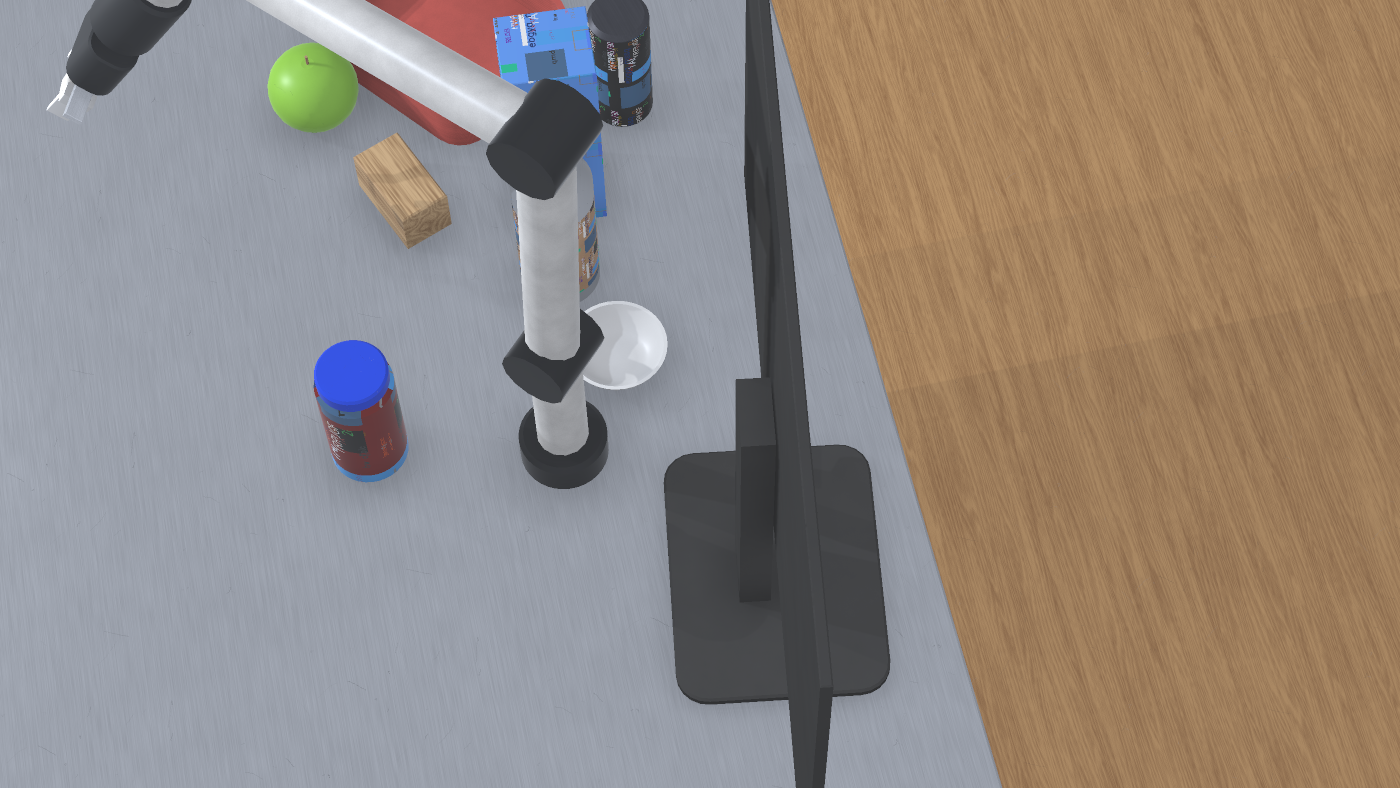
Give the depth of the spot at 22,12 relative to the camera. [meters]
2.46m
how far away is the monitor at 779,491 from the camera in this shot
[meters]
1.95m
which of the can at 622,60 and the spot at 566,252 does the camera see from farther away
the can at 622,60
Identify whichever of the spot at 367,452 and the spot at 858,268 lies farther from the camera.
the spot at 858,268
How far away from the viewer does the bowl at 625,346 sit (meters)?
2.29m
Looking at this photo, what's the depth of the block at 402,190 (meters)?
2.31m
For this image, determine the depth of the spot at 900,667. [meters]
2.15m
